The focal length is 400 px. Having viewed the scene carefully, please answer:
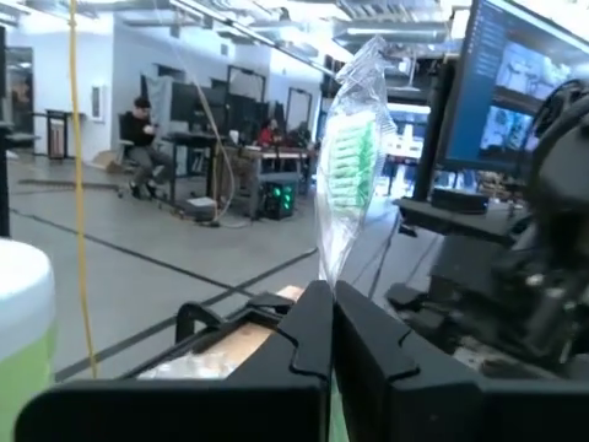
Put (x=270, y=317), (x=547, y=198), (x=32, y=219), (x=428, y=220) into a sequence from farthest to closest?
(x=32, y=219) → (x=428, y=220) → (x=270, y=317) → (x=547, y=198)

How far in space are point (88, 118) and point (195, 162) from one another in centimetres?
184.9

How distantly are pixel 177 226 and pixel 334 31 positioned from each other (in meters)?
3.290

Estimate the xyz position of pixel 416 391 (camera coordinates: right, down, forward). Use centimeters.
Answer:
(1.6, 2.2, 5.1)

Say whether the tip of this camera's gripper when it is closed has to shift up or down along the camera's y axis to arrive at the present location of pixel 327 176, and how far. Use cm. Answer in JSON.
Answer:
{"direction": "up", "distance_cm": 3.5}

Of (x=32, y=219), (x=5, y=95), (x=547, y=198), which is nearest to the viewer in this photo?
(x=547, y=198)

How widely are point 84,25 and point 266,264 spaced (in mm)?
4391

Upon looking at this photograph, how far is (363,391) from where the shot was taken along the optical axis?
0.237 feet

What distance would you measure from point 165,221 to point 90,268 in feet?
4.953

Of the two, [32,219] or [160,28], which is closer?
[32,219]

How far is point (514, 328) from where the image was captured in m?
0.263

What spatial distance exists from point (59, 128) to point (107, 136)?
63.1cm

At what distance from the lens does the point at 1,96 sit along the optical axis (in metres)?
2.033

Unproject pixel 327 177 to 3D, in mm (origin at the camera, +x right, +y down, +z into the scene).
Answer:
(11, -15, 136)

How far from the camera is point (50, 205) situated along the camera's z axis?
4297mm

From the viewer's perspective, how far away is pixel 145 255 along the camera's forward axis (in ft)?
10.655

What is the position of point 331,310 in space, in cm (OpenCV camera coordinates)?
(0.8, 1.9, 8.6)

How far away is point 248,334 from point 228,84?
5.017 m

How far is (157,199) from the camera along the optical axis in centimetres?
503.0

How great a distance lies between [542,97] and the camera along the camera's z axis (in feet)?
3.660

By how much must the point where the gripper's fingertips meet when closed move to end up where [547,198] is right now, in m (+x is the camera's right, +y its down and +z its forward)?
(0.148, -0.034, 0.137)

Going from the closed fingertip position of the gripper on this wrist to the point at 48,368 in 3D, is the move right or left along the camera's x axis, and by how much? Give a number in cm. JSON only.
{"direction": "left", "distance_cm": 14.1}

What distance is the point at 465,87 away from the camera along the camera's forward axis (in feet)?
3.106

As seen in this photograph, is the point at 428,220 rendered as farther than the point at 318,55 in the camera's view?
No

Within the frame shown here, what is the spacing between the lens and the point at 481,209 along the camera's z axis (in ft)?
3.377

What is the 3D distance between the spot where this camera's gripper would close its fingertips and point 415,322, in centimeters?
21.2

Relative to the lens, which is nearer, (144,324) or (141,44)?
(144,324)
